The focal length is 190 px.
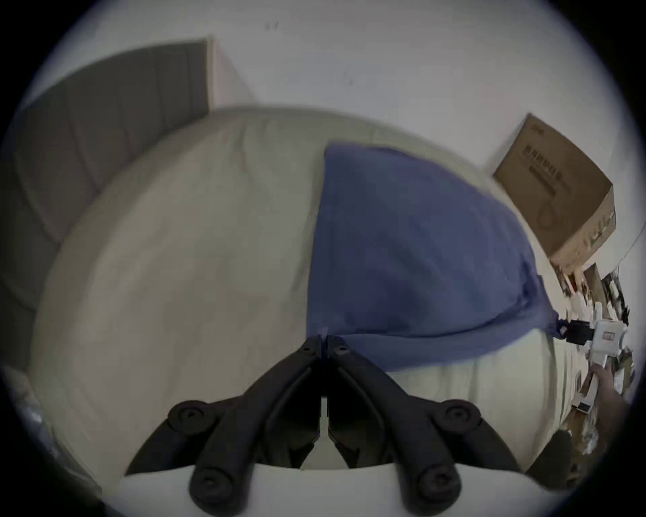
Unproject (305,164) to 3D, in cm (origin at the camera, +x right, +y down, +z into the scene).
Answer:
(-2.9, -15.7, 28.8)

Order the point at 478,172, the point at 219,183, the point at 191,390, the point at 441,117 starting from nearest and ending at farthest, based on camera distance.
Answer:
the point at 191,390, the point at 219,183, the point at 478,172, the point at 441,117

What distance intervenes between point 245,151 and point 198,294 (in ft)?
0.903

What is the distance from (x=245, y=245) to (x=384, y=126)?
0.632m

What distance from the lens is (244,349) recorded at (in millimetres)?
128

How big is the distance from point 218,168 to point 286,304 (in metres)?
0.248

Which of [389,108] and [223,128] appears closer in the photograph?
[223,128]

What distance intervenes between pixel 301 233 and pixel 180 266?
0.132 metres

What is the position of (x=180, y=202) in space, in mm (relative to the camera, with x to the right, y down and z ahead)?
(-192, -76, 203)

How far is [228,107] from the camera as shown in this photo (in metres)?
0.496

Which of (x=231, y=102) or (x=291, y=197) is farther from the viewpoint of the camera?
(x=231, y=102)

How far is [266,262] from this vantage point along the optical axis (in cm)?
17.6

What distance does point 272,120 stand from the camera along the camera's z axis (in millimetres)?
414

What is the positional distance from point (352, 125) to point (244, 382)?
61.6 centimetres

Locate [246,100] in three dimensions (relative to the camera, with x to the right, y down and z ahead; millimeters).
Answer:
(-328, -679, 584)

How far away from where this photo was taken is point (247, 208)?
0.212 m

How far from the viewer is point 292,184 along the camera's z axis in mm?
250

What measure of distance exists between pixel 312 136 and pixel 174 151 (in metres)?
0.311

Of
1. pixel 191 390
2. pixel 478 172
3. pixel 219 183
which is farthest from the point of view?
pixel 478 172

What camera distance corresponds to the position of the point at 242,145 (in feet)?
1.013

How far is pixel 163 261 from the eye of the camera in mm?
154

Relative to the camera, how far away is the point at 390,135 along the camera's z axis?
1.573ft

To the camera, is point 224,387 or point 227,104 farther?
point 227,104
